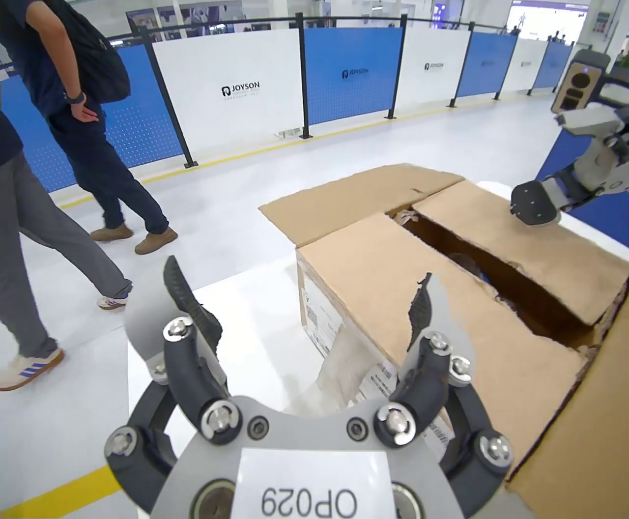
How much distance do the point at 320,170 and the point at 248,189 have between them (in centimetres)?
73.2

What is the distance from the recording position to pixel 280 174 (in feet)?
7.40

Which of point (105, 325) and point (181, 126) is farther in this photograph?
point (181, 126)

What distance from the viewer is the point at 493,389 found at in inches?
6.16

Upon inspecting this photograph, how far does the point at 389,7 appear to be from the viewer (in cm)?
343.9

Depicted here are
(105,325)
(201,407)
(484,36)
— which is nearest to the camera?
(201,407)

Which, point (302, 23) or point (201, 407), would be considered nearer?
point (201, 407)

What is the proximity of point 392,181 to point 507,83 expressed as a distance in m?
6.36

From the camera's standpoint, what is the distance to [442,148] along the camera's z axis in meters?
2.62

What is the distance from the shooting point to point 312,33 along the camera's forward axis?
2.38 meters

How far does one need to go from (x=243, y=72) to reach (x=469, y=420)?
304.3 centimetres

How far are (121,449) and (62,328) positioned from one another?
1.66 m

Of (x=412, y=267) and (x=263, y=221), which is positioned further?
(x=263, y=221)

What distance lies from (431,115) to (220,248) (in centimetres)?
392.1

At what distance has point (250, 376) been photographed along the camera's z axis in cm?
33.0

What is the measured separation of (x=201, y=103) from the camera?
227.5 cm

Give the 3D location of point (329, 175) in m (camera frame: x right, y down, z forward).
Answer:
(0.230, -0.831, 2.205)

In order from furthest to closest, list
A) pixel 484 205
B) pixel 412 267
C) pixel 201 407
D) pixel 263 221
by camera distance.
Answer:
pixel 263 221 > pixel 484 205 > pixel 412 267 > pixel 201 407

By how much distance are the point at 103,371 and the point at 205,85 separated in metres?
2.51

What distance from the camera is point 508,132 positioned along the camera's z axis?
3.02 meters

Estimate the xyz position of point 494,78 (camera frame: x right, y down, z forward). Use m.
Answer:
(3.486, -3.415, 3.993)

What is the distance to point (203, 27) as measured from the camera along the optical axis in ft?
6.29

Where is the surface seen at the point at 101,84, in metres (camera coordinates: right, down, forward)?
(-0.974, -0.860, 1.035)
